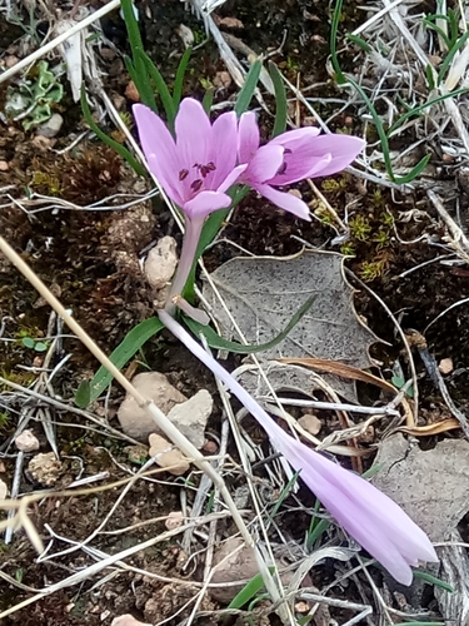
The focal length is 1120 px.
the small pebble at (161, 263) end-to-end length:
11 mm
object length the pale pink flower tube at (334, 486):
65 mm
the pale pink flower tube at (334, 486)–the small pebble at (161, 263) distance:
59 mm
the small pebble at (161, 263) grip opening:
6 mm
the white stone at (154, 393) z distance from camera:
226 mm
